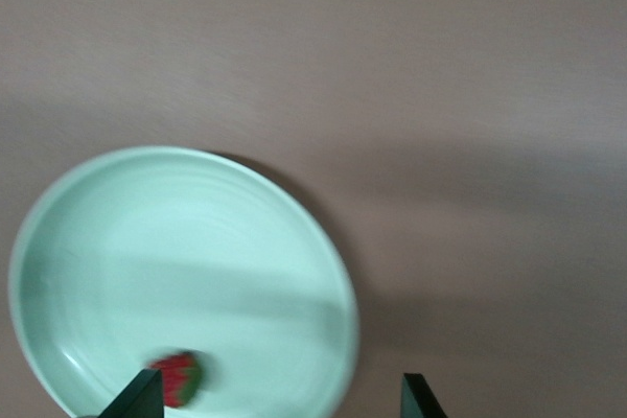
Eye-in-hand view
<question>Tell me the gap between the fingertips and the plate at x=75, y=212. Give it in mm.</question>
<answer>~164 mm</answer>
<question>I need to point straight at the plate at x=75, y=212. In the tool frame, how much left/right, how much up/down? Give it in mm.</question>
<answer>left 125 mm, up 73 mm</answer>
